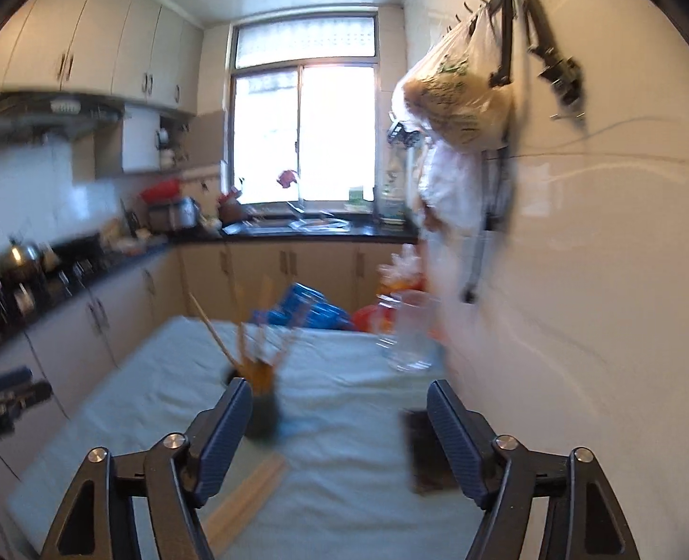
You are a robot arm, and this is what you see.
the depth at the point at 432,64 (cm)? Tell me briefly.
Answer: The point at 432,64 has a depth from the camera of 46.3cm.
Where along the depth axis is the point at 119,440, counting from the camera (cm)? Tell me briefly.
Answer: From where the picture was taken, the point at 119,440 is about 31.7cm away.
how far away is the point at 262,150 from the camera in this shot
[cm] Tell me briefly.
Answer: Looking through the camera, the point at 262,150 is about 200.4cm away.
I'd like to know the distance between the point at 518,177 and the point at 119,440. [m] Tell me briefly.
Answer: Between the point at 518,177 and the point at 119,440, the distance is 0.877m.
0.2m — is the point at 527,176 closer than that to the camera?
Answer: nope
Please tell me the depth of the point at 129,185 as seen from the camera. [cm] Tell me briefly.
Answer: The point at 129,185 has a depth from the camera of 161.4cm.
